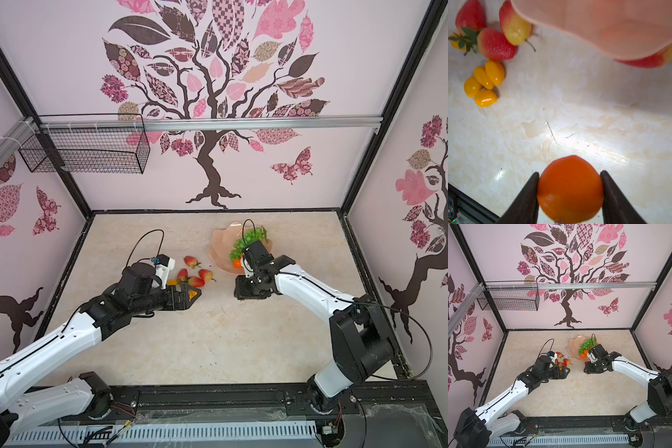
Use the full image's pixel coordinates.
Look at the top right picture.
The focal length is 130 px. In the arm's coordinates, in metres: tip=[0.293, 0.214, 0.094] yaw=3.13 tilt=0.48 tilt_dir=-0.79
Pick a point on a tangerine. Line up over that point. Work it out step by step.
Tangerine: pixel (570, 190)
Spot straight below the gripper: (571, 179)
Error right in the image ≈ 0.007 m
Error up in the image ≈ 0.009 m (measured in the arm's xy plane; from this camera angle, the point appears below the landing spot)
Image right, in the arm's axes = (cos(yaw), sin(yaw)) = (cos(3.13), sin(3.13)) = (-1.000, 0.012)
Image up, in the arm's axes = (-sin(yaw), cos(yaw)) = (-0.012, -1.000)
Move = error right * image right + error up * image up = 0.007 * (-1.000, 0.012) + 0.009 * (-0.012, -1.000) = (-0.007, -0.009) m
New position = tip + move = (0.293, 0.214) + (-0.007, -0.009) = (0.286, 0.205) m
Distance to move = sqrt((-0.007)^2 + (-0.009)^2) = 0.011 m
Lined up to begin with (within 0.02 m)? 0.011 < 0.02, so yes
